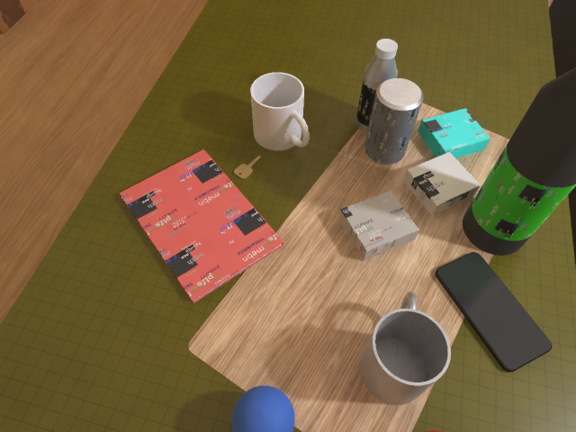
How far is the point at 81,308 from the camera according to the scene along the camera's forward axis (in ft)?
1.897

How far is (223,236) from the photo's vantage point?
62.8 centimetres

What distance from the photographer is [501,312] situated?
0.571 meters

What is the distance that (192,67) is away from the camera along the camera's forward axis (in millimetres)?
843

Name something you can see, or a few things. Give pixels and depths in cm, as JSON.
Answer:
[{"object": "box", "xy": [454, 134], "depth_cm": 71.5}, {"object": "bottle", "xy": [374, 77], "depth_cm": 66.5}]

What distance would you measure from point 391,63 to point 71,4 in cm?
198.6

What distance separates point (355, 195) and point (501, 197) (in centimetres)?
20.6

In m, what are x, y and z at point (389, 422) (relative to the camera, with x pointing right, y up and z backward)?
(0.114, -0.232, -0.506)

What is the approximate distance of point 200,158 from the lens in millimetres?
706

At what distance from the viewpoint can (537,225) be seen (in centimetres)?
56.9

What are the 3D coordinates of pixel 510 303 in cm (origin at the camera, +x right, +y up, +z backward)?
(28.6, -11.3, -57.8)

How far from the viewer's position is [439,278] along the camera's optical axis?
59.8 centimetres

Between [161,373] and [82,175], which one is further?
[82,175]

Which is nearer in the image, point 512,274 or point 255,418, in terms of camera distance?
point 255,418

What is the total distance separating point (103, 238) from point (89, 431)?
0.251 meters

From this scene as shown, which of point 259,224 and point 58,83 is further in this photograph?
point 58,83

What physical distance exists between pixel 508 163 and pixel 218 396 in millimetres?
430

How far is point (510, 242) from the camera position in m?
0.597
